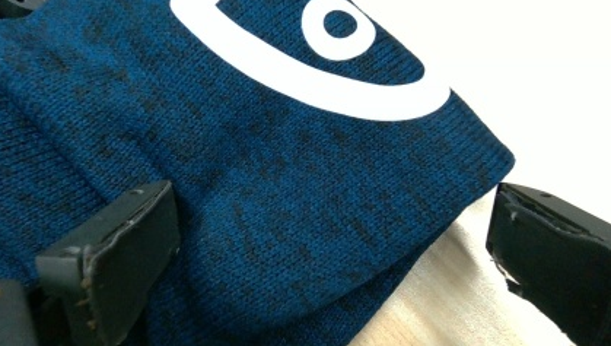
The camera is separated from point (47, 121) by 9.2 cm.
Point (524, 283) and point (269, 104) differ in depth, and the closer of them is point (524, 283).
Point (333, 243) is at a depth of 8.8 cm.
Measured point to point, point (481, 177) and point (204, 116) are 8.4 cm apart.
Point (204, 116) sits 9.6 cm from the camera.
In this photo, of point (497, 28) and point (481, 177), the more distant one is point (497, 28).
